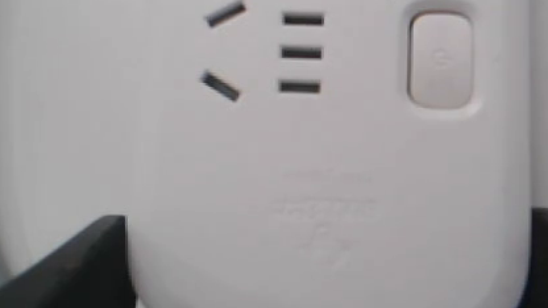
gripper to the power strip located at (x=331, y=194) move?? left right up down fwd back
It's 0 millimeters right, 21 millimeters up and 4 millimeters back.
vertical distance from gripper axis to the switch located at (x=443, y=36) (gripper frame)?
Move 45 millimeters up.
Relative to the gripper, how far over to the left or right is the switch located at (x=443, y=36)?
Close to 20 millimeters right.
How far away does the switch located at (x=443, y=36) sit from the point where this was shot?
114 millimeters.
